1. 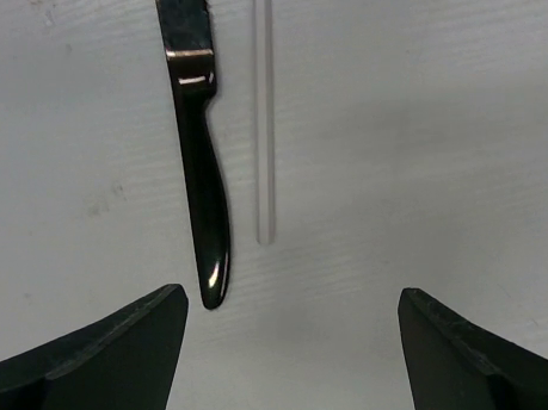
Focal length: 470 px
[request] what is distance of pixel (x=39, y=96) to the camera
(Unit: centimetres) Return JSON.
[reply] {"result_cm": 20.6}
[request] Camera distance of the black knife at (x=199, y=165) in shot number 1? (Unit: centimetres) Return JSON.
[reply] {"result_cm": 20.8}
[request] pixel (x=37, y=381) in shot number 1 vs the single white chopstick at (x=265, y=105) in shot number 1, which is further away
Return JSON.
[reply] {"result": "single white chopstick at (x=265, y=105) in shot number 1"}
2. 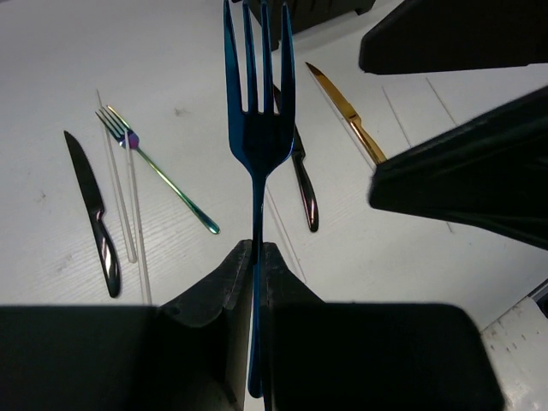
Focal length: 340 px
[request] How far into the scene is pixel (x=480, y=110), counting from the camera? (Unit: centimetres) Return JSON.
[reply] {"result_cm": 50.1}
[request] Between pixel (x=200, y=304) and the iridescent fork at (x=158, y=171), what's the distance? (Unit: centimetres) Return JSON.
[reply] {"result_cm": 36.3}
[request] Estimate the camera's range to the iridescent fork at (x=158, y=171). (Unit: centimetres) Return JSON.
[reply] {"result_cm": 41.3}
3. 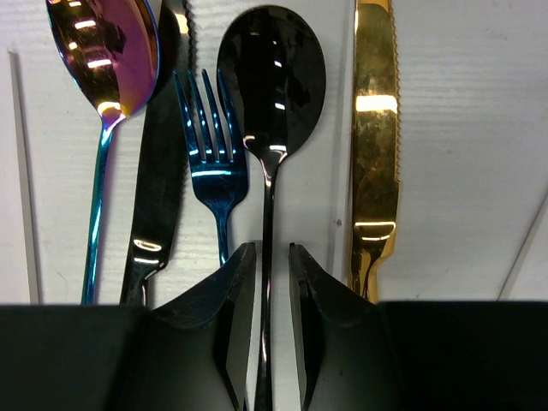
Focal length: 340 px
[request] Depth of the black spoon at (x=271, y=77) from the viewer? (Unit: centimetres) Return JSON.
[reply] {"result_cm": 12.4}
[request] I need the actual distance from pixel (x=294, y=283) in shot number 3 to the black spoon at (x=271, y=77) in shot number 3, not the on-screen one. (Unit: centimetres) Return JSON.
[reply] {"result_cm": 7.6}
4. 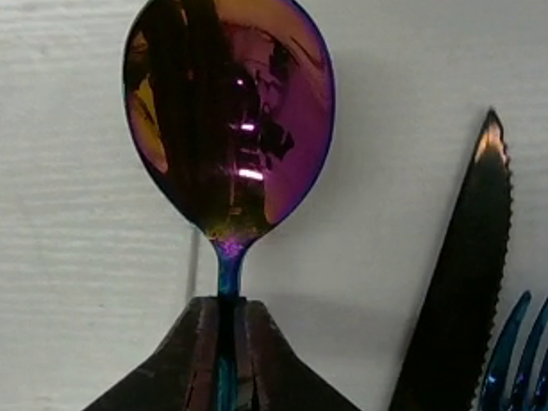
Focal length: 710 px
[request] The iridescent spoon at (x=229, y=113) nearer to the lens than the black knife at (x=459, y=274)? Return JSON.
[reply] {"result": true}
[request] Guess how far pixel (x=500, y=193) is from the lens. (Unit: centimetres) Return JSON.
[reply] {"result_cm": 16.5}
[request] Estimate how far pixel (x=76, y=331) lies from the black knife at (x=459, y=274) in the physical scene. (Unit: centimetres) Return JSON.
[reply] {"result_cm": 9.4}
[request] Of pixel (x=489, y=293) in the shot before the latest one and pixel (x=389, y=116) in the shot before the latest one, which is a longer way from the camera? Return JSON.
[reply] {"result": "pixel (x=489, y=293) in the shot before the latest one"}
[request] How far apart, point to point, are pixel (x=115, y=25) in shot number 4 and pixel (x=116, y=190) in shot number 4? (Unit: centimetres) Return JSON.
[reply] {"result_cm": 3.9}
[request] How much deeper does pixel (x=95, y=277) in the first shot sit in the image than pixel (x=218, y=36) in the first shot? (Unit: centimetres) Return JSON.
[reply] {"result_cm": 3.4}
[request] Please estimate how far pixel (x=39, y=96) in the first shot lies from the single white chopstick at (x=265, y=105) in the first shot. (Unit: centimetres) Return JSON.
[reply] {"result_cm": 9.5}
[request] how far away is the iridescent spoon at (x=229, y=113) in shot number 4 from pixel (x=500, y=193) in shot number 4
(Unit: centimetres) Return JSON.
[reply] {"result_cm": 7.3}
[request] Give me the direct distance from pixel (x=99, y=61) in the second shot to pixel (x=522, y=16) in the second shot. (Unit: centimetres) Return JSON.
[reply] {"result_cm": 48.0}
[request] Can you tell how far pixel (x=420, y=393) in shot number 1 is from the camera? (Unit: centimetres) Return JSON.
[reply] {"result_cm": 11.9}
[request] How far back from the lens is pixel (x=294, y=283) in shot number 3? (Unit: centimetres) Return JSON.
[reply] {"result_cm": 12.3}
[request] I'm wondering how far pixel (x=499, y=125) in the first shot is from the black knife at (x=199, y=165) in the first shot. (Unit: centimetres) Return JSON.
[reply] {"result_cm": 13.1}
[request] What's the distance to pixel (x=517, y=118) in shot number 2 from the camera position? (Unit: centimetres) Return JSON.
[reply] {"result_cm": 6.4}
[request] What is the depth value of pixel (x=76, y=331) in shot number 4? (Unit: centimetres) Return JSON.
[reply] {"result_cm": 17.3}
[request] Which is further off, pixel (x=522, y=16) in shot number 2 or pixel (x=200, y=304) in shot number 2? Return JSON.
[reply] {"result": "pixel (x=522, y=16) in shot number 2"}
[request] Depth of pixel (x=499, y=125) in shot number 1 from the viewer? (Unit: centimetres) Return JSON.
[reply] {"result_cm": 19.8}
